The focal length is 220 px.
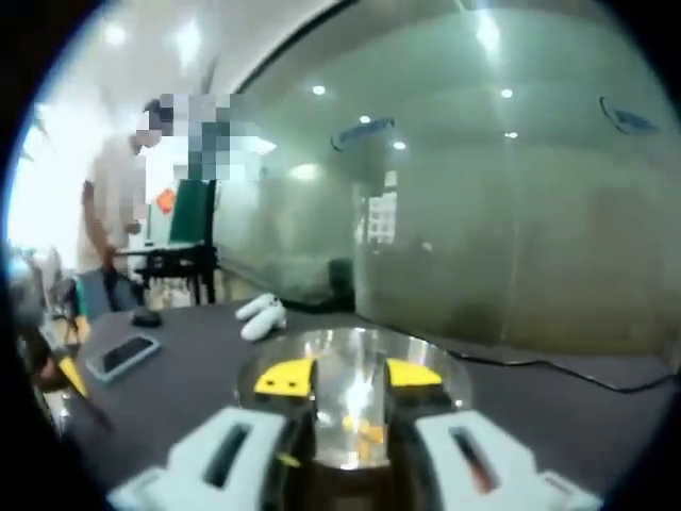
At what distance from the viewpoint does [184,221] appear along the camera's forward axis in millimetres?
597

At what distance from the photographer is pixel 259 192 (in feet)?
3.303

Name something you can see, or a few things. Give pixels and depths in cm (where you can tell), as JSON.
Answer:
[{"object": "cable", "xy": [553, 365]}, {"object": "bowl", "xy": [351, 335], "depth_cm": 24.0}, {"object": "phone", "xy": [122, 356]}, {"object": "standing person", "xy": [112, 213]}]

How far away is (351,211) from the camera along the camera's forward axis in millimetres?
622

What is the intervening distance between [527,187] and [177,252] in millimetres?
951

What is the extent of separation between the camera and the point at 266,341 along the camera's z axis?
1.324 ft

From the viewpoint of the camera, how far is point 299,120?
78.1cm

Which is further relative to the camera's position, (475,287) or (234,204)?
(234,204)

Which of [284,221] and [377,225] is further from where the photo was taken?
[284,221]

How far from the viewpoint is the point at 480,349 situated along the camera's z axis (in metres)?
0.351

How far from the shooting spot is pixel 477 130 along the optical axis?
14.26 inches

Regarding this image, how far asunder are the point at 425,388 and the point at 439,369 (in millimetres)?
126

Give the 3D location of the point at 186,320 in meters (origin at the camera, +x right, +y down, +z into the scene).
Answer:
(-0.406, 0.157, 0.429)

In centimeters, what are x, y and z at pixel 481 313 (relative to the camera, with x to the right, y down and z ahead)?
(27.0, 11.6, 39.5)

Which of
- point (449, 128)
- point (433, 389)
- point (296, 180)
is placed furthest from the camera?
point (296, 180)

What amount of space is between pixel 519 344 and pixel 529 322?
5.4cm

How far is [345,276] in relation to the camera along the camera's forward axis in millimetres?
661

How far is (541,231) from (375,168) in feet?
1.403
